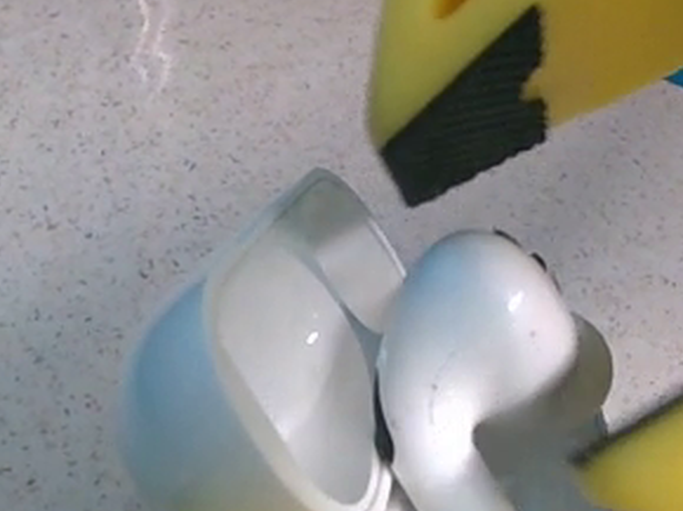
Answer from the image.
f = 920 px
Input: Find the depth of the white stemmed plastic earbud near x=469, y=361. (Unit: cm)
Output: I'd say 7.1 centimetres.
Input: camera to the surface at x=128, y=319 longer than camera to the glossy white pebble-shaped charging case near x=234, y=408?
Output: yes
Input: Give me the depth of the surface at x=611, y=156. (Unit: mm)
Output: I'd say 561 millimetres.
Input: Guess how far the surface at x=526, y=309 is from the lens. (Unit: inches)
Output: The depth is 2.8 inches.
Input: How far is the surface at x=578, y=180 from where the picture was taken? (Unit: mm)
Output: 535 millimetres.
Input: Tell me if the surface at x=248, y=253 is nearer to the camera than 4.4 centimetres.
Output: no
